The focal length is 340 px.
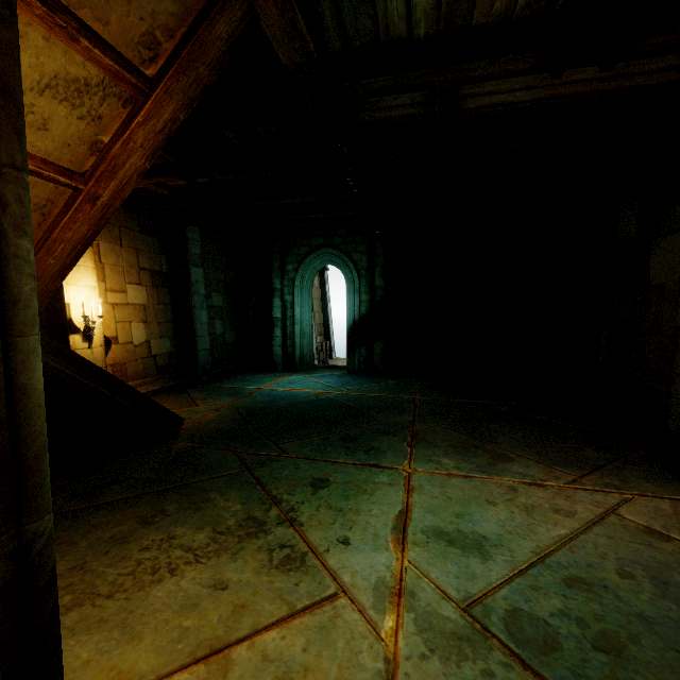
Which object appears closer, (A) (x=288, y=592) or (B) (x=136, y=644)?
(B) (x=136, y=644)

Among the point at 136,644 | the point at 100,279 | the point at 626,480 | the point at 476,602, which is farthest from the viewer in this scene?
the point at 100,279

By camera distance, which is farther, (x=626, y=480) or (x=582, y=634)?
(x=626, y=480)

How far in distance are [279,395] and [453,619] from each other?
6818mm

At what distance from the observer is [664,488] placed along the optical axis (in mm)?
4227

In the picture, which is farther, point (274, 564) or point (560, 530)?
point (560, 530)

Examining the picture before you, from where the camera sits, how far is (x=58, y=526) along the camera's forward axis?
11.3ft

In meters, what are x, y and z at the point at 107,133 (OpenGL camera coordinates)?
(-1.94, 1.73, -2.85)

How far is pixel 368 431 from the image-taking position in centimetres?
618

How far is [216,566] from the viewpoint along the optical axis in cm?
291

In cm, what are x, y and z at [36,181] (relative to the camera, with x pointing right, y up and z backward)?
(-246, 129, -275)

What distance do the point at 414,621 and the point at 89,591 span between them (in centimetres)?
249

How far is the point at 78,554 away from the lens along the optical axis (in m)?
3.06

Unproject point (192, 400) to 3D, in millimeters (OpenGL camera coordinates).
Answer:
(-3615, -1475, -8352)

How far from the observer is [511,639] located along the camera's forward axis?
227cm

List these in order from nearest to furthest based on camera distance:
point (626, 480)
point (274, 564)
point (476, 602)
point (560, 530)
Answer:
1. point (476, 602)
2. point (274, 564)
3. point (560, 530)
4. point (626, 480)

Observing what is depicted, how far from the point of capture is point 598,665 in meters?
2.10

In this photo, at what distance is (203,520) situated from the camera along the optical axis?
140 inches

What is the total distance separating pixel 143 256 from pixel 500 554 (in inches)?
389

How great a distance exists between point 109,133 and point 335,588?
416 cm

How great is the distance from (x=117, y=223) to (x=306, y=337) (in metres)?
6.49

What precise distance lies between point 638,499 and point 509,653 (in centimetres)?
299

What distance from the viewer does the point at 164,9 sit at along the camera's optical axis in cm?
245
